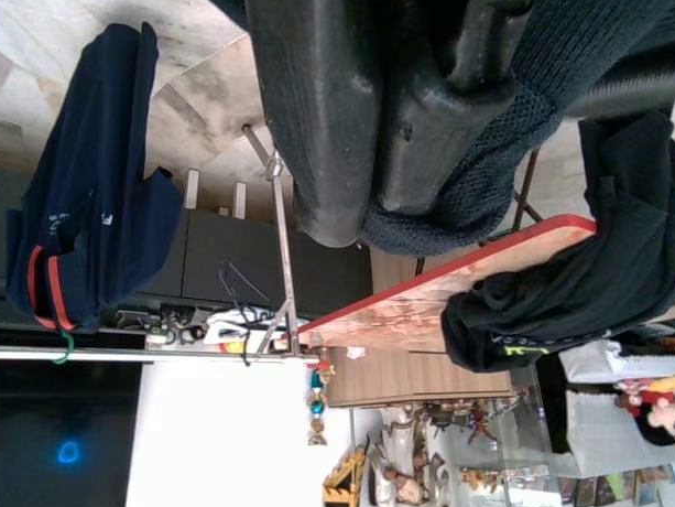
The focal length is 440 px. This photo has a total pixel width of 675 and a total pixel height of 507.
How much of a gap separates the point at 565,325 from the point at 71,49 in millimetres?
1266

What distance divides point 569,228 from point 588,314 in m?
0.16

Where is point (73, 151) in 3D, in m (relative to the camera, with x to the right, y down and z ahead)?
(-0.546, -0.211, 0.912)

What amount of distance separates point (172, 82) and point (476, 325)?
1.01 metres

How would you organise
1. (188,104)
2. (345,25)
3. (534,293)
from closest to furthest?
1. (345,25)
2. (534,293)
3. (188,104)

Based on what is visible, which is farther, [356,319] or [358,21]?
[356,319]

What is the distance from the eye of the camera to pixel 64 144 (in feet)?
2.96

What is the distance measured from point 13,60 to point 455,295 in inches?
48.32

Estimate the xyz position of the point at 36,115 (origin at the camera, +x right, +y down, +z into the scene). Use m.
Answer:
(-0.893, -0.411, 1.314)

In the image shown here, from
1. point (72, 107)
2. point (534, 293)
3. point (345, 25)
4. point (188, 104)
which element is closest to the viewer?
point (345, 25)

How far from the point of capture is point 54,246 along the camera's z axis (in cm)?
83.1

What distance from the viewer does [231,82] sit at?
122.5 centimetres

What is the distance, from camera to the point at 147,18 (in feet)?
3.37

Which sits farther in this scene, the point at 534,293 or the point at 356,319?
the point at 356,319

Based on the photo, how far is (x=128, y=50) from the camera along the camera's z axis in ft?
3.22

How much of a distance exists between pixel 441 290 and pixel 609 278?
0.28 metres

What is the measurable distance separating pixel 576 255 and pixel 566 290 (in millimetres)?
56

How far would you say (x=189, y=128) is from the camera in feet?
4.59

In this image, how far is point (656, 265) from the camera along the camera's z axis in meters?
0.63

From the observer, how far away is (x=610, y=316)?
67.0 centimetres

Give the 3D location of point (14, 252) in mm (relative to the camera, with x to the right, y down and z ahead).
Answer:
(-640, -1, 873)

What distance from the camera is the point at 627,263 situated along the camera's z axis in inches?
24.47

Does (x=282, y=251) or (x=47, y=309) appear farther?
(x=282, y=251)
